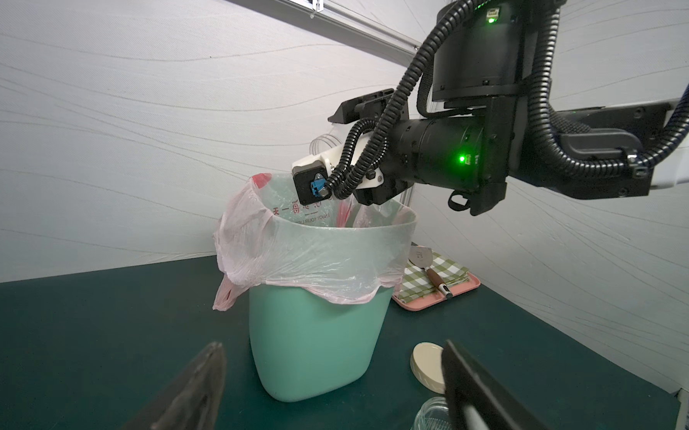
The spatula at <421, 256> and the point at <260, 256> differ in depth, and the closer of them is the point at <260, 256>.
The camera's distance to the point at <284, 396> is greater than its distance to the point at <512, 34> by 18.8 centimeters.
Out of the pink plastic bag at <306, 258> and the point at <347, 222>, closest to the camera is the pink plastic bag at <306, 258>.
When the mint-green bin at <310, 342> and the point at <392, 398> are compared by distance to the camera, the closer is the mint-green bin at <310, 342>.
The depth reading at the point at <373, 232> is 28.2 centimeters.
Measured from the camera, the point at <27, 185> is 40.4 centimeters away.
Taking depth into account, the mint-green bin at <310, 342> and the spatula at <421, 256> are 55.6 centimeters apart.
